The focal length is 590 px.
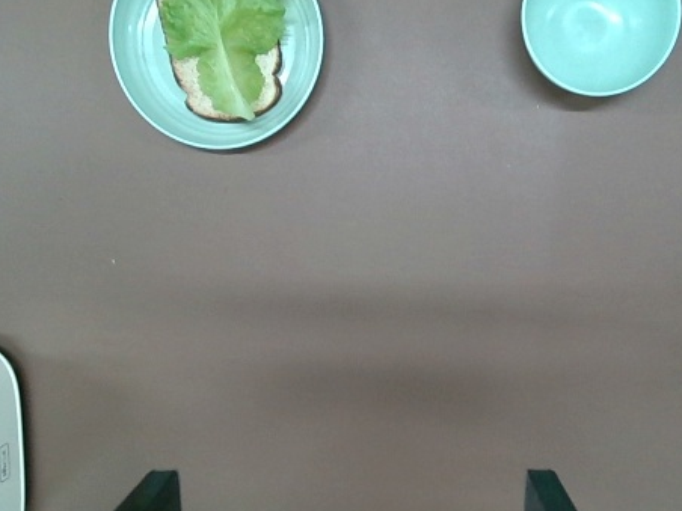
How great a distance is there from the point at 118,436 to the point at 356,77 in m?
0.446

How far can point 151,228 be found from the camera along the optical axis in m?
0.602

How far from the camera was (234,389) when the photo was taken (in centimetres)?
61.2

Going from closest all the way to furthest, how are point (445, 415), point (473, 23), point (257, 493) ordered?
1. point (473, 23)
2. point (445, 415)
3. point (257, 493)

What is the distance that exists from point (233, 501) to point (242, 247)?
27.2cm

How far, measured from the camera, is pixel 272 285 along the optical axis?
593mm

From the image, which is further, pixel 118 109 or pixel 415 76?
pixel 118 109

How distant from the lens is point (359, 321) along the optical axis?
58.5 centimetres

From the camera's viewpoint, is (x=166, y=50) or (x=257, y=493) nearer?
(x=166, y=50)

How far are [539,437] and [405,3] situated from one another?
44.5 cm

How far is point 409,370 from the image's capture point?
58.4 centimetres

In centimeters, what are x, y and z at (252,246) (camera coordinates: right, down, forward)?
(-8.6, -0.9, 59.1)

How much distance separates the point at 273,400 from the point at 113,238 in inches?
9.04

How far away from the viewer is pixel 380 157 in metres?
0.564

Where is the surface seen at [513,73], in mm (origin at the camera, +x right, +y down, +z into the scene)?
(162, -172, 538)

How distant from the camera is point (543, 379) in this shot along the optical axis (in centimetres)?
56.8

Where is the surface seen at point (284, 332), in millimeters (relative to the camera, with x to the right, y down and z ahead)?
(-56, 78, 597)

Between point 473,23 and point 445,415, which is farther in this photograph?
point 445,415

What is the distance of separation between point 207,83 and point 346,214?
174 millimetres

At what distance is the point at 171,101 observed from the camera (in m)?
0.574

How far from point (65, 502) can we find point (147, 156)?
0.387m

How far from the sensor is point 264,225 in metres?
0.586

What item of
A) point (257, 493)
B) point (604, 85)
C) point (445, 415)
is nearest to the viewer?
point (604, 85)
